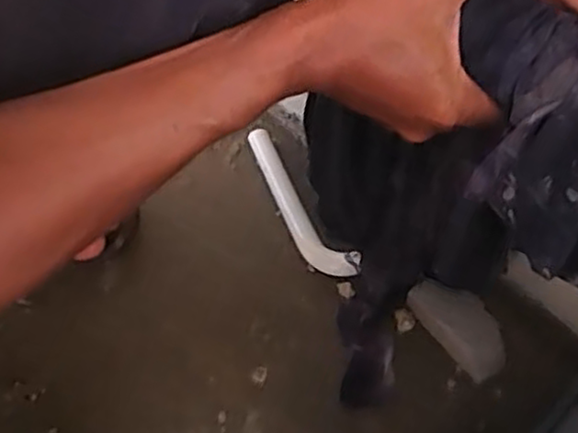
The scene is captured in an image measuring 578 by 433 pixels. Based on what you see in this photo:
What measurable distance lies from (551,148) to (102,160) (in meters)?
0.197

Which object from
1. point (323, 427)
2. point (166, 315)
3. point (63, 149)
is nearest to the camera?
point (63, 149)

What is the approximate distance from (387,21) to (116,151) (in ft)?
0.442

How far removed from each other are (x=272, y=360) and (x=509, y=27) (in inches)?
13.19

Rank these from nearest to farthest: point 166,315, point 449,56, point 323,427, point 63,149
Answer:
point 63,149 → point 449,56 → point 323,427 → point 166,315

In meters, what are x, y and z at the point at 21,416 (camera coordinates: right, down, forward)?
(-0.199, 0.151, 0.550)

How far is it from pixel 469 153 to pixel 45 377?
0.370 metres

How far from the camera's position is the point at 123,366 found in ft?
1.883

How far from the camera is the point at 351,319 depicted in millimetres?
576

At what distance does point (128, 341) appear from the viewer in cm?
58.9

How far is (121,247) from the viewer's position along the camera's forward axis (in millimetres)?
642

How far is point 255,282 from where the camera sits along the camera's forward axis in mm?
618

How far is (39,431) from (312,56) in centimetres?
37.0

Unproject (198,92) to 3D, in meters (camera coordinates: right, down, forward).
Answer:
(-0.039, -0.054, 0.323)

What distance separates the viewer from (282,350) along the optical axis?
575 millimetres

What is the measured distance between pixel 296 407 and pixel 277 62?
12.04 inches

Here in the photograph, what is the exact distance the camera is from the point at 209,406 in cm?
54.9

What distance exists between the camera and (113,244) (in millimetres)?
640

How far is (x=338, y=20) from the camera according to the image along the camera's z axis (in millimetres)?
330

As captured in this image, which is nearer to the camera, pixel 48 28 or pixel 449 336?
pixel 48 28

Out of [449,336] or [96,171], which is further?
[449,336]

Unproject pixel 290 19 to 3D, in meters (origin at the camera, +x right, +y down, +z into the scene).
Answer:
(0.002, -0.089, 0.331)

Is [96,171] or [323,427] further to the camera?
[323,427]
